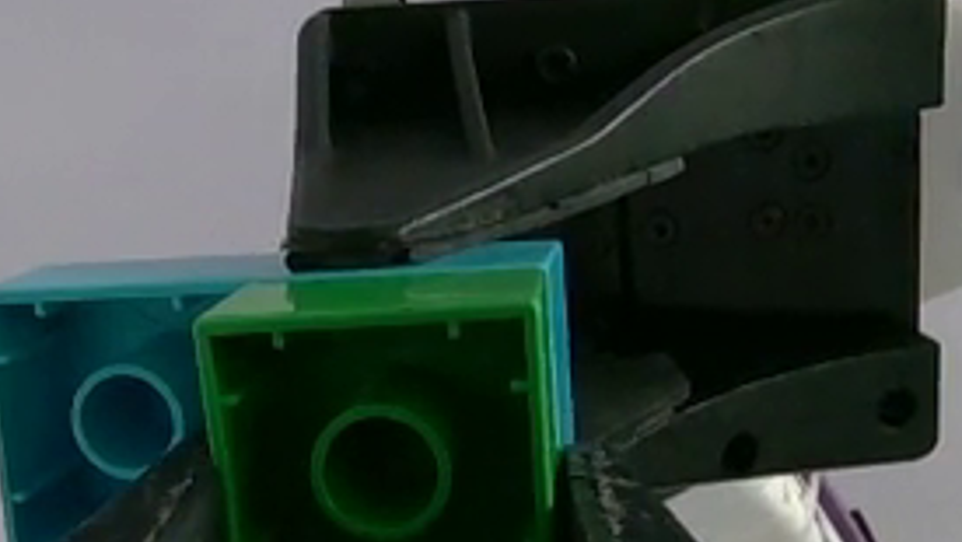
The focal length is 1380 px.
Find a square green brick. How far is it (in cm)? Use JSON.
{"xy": [383, 417], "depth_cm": 12.8}
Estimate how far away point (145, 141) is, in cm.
71.8
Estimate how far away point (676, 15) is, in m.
0.21
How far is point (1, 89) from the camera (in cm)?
69.0
